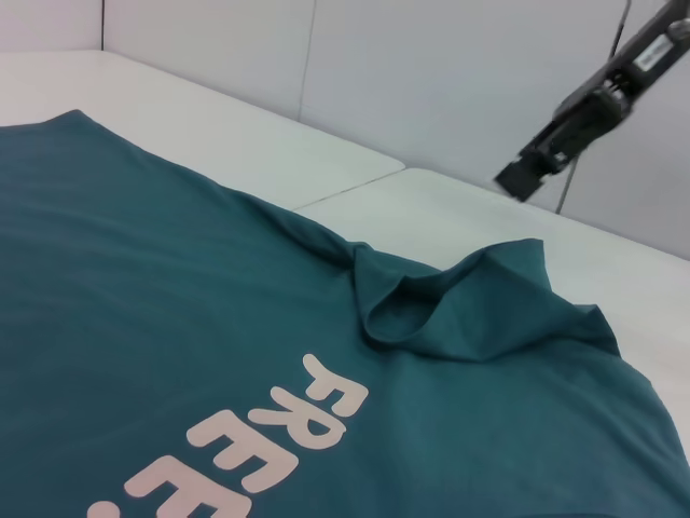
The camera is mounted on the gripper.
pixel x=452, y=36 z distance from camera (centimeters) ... 80.4
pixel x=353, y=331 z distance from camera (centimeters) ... 45.1
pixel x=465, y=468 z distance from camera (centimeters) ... 35.0
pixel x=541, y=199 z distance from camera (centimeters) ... 80.5
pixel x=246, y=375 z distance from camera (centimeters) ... 38.5
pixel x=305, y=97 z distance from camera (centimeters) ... 94.1
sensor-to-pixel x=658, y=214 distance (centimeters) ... 74.6
